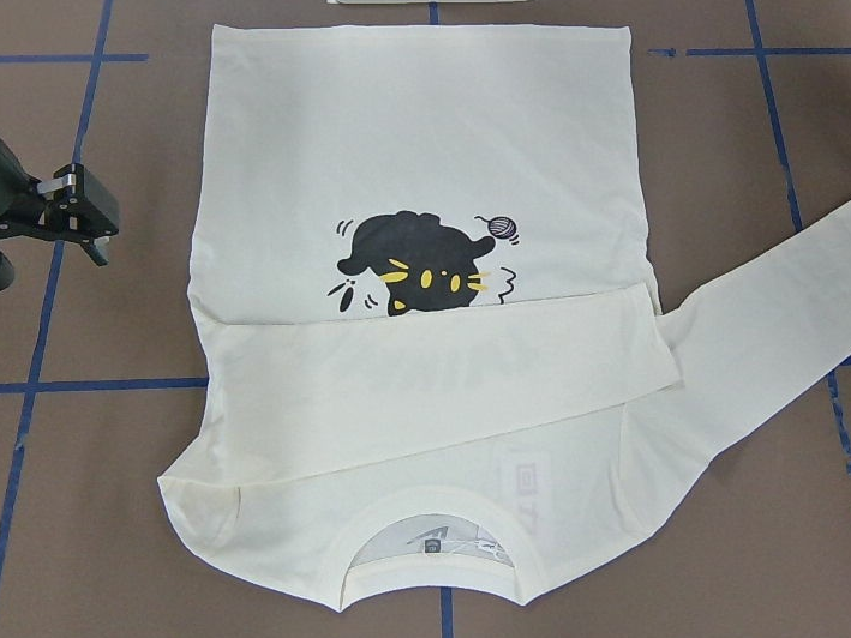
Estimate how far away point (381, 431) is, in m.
0.81
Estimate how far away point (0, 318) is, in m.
0.84
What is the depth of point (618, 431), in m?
0.81
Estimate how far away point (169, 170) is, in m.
0.92
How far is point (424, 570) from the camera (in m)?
0.75
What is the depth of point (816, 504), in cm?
79.8
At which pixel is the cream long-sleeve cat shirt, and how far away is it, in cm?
(436, 336), 84.1 cm
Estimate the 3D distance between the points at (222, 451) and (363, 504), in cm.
13.9
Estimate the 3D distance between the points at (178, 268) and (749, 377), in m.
0.60
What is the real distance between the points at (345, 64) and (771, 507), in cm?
67.3
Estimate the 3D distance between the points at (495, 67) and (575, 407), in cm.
42.4
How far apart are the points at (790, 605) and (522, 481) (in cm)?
26.6
